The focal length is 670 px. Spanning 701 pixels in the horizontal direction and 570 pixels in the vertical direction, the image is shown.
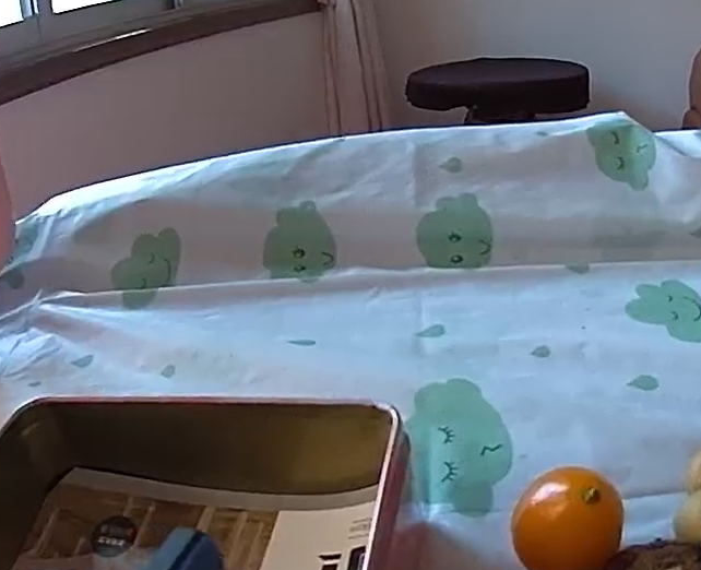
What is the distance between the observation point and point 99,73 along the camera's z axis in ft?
4.574

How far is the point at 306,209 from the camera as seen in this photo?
400 millimetres

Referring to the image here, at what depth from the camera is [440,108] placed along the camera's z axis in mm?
2023

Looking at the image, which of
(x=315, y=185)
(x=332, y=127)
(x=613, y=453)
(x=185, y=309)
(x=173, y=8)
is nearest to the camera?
(x=613, y=453)

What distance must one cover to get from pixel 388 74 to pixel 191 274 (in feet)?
7.549

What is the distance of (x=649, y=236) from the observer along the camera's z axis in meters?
0.363

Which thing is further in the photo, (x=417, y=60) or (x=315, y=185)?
(x=417, y=60)

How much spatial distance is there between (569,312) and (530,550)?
0.564 feet

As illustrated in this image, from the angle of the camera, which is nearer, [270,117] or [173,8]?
[173,8]

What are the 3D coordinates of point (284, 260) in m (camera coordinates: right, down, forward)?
(-0.040, -0.015, 0.398)

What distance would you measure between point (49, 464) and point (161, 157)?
1.475m

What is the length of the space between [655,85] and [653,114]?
0.363ft

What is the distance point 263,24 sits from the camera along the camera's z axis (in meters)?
1.971

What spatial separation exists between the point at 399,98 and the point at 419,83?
0.455 metres

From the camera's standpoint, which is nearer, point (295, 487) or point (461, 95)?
point (295, 487)

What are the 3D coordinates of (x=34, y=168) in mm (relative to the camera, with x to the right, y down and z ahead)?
(-655, -247, 1253)

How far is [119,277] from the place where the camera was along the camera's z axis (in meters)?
0.400

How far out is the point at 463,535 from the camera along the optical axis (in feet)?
0.665

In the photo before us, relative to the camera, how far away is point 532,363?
0.931ft

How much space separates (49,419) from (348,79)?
2.213 metres

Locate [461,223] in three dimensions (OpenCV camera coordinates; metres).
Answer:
(0.063, -0.036, 0.382)

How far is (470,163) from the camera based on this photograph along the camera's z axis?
1.319ft

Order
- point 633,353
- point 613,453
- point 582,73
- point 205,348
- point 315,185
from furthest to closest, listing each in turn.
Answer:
point 582,73, point 315,185, point 205,348, point 633,353, point 613,453
